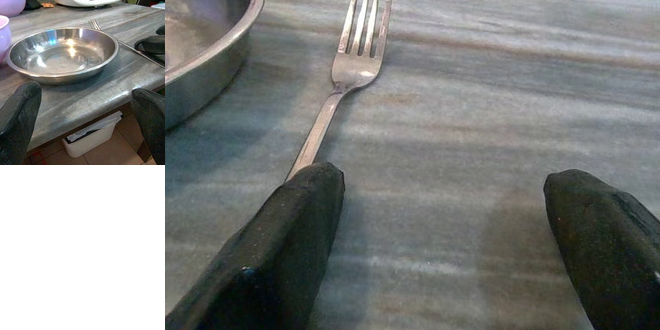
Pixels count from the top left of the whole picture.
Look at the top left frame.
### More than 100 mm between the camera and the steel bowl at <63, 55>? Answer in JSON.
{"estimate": true}

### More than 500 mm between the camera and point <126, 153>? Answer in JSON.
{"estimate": true}

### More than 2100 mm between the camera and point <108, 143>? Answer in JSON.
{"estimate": false}

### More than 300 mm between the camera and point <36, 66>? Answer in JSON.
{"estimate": false}

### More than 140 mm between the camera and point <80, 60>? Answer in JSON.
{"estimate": true}

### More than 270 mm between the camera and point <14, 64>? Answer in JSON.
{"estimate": false}

